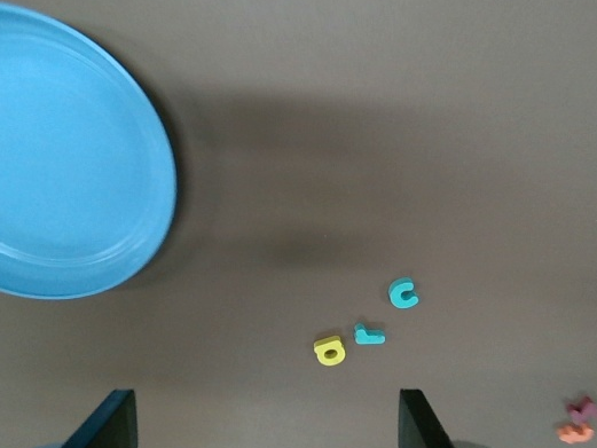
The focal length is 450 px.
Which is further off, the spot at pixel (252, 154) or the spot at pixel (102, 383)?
Measured from the camera, the farther of the spot at pixel (252, 154) and the spot at pixel (102, 383) is the spot at pixel (102, 383).
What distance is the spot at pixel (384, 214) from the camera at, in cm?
By my estimate, the spot at pixel (384, 214) is 33.6 centimeters from the camera.
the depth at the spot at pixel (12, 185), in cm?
Seen from the camera, the spot at pixel (12, 185) lies at a depth of 31.3 centimeters.
